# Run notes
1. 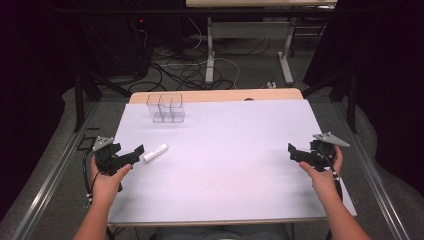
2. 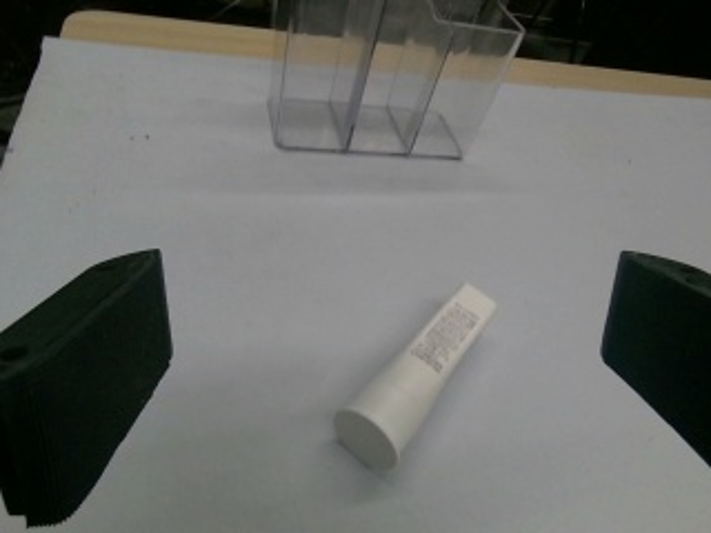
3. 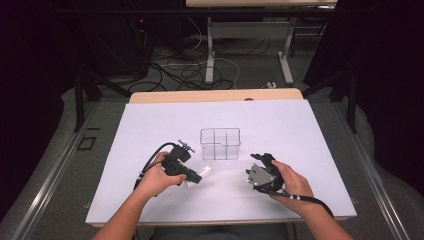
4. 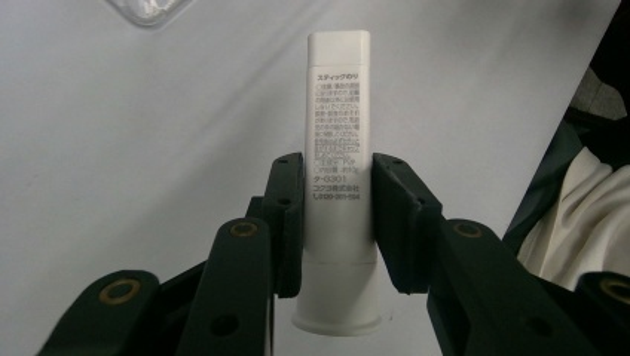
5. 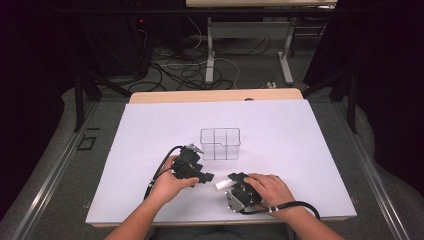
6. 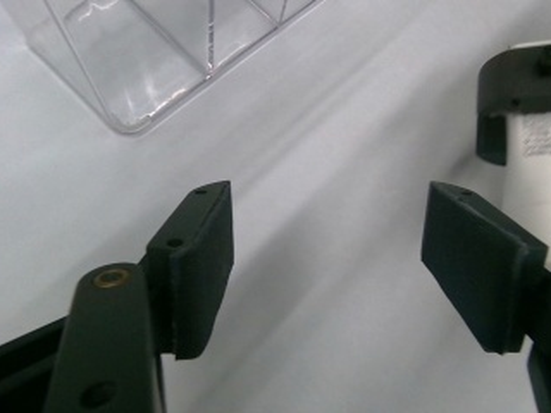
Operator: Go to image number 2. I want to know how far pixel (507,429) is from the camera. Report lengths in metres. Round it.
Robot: 0.19m
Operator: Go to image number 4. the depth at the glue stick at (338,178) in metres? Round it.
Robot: 0.09m
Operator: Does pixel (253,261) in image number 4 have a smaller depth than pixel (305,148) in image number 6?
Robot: yes
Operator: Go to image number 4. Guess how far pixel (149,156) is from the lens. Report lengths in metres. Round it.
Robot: 0.13m
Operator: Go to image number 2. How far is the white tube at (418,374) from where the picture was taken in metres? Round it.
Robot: 0.18m
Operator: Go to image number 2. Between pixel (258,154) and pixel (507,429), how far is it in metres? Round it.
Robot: 0.19m
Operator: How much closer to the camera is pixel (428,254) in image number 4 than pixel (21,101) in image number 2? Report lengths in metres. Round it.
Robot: 1.09m
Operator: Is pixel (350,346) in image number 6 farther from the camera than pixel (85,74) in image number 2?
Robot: no
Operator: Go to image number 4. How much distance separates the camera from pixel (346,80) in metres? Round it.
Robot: 0.09m
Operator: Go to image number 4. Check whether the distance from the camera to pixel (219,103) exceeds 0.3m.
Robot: no
